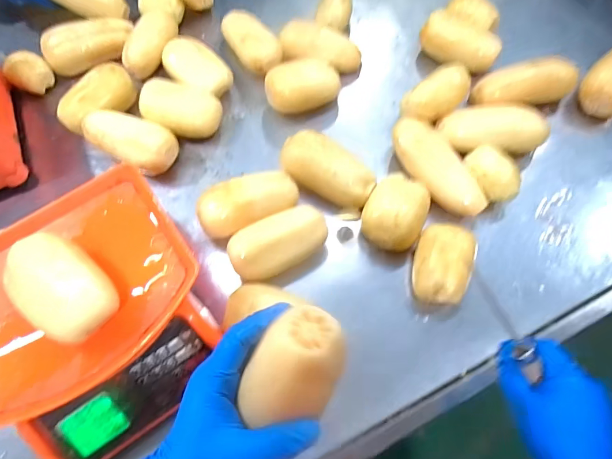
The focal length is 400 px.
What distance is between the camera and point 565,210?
594 millimetres

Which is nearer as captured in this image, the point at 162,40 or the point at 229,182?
the point at 229,182

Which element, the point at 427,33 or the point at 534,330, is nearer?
the point at 534,330

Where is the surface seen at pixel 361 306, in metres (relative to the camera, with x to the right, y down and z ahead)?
(0.082, 0.114, 0.586)

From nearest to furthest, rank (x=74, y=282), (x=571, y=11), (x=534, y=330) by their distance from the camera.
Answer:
(x=74, y=282)
(x=534, y=330)
(x=571, y=11)

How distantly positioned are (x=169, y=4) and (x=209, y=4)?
80 mm

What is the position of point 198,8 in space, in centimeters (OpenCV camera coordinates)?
(-20.8, -42.6, 76.5)

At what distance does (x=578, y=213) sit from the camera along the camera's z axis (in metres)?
0.592

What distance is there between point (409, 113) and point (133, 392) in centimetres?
53.9

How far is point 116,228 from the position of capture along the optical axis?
1.565 feet

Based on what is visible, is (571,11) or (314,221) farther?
(571,11)

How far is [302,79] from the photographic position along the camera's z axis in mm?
659

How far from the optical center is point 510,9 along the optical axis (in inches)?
36.44

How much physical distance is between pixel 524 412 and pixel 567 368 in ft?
0.180

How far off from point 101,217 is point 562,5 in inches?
39.58

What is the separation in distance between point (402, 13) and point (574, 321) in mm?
656

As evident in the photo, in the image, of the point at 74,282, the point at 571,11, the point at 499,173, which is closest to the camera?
the point at 74,282

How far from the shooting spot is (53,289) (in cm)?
40.4

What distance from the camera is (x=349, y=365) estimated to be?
551 millimetres

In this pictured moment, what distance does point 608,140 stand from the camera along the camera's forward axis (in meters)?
0.656

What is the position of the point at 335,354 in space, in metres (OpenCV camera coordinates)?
(0.018, 0.077, 0.244)

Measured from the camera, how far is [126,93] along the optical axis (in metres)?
0.674

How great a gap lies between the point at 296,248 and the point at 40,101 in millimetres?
572
